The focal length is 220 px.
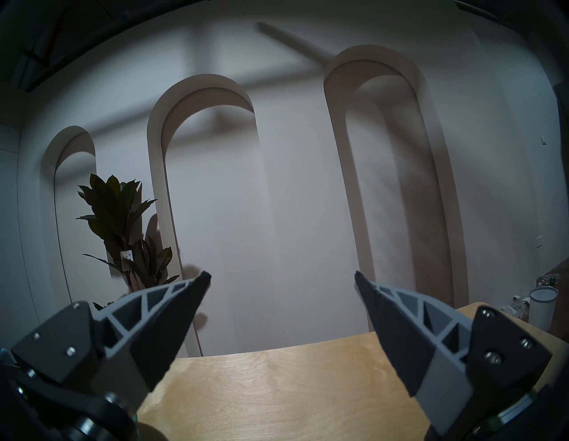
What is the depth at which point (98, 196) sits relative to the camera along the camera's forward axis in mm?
1129

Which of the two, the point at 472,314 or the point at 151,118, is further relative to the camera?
the point at 151,118

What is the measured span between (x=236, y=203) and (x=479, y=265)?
1881 millimetres

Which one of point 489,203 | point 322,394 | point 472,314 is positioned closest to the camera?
point 322,394

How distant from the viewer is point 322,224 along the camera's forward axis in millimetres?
1425

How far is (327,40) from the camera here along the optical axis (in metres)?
1.424

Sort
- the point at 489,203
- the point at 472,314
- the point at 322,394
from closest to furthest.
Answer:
1. the point at 322,394
2. the point at 472,314
3. the point at 489,203

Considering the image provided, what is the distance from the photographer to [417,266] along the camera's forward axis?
1585 mm

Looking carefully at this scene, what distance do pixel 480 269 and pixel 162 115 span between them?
8.867 feet

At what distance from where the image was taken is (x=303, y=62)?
4.683 feet

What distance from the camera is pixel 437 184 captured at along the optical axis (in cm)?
158.4

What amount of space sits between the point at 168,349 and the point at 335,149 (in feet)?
4.920

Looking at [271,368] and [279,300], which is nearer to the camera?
[271,368]

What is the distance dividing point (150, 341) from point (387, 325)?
0.089 m

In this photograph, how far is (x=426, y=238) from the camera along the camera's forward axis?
158.4 cm

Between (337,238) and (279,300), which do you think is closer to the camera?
(337,238)

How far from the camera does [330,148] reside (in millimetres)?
1421

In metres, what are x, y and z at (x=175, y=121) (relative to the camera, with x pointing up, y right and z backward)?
(0.800, -0.858, -1.643)

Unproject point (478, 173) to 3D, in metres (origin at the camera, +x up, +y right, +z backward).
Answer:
(0.348, 1.465, -1.381)

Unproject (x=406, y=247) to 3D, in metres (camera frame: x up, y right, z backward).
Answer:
(-0.208, 0.955, -1.590)

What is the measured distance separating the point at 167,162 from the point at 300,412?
1809mm

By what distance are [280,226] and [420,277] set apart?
117.3cm

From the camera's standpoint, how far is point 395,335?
0.077 metres
